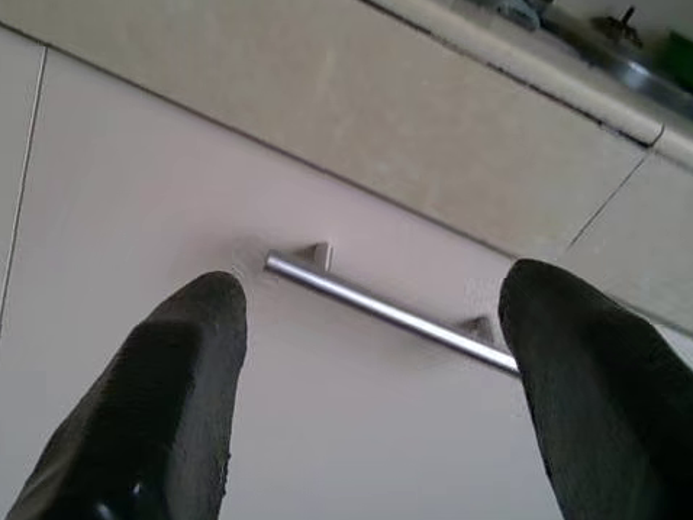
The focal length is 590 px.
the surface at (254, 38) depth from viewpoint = 23.5 cm
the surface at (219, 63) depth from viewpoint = 24.2 cm
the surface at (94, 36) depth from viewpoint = 23.7 cm
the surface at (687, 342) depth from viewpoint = 32.4 cm
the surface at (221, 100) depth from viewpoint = 25.1 cm
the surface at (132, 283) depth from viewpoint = 31.8 cm
